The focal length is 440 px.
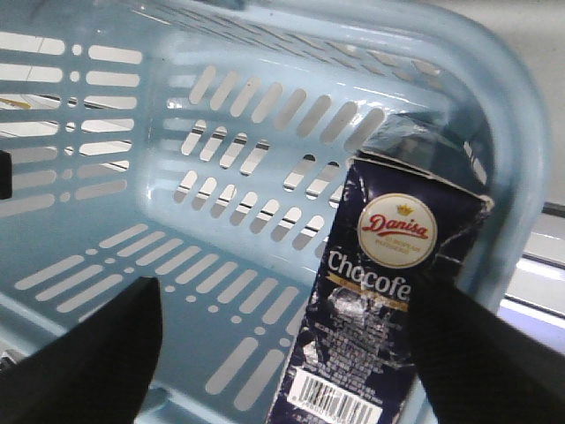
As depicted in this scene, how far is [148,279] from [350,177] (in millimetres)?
64

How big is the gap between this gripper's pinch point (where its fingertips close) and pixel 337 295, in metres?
0.027

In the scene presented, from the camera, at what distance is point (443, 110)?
10.25 inches

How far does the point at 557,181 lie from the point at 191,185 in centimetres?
25.4

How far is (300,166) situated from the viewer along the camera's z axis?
30.3cm

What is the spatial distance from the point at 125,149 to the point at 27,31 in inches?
4.54

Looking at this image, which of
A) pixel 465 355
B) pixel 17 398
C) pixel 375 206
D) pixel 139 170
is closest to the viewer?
pixel 17 398

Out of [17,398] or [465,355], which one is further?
[465,355]

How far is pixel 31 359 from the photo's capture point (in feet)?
0.253

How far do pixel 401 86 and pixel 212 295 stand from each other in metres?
0.181

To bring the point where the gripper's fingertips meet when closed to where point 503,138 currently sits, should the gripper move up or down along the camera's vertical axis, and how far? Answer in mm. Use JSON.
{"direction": "up", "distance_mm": 47}

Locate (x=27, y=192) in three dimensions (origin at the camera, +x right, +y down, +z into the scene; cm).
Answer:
(-16.6, -0.5, 28.9)

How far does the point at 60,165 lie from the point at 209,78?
122mm

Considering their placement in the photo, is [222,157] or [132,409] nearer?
[132,409]

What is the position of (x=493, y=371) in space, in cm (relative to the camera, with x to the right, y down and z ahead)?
(3.7, 3.0, 7.7)

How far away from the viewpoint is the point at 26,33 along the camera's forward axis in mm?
254

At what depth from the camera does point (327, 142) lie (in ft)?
0.957

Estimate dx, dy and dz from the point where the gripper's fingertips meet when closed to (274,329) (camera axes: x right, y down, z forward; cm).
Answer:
(-0.4, 5.0, 14.9)

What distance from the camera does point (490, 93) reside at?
0.393 feet

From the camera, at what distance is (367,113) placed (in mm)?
275

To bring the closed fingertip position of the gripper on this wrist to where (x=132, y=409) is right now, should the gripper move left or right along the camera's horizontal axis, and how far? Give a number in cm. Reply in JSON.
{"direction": "left", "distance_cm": 3.3}

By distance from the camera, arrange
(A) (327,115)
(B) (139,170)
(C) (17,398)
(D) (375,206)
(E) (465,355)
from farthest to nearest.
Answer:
(B) (139,170) > (A) (327,115) > (D) (375,206) > (E) (465,355) > (C) (17,398)

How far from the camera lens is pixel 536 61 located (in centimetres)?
25.6

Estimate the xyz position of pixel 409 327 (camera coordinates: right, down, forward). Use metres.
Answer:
(0.034, 0.034, 0.118)

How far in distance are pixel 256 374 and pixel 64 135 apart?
20.7cm

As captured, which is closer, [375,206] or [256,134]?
[375,206]

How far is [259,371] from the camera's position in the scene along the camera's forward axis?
0.230 metres
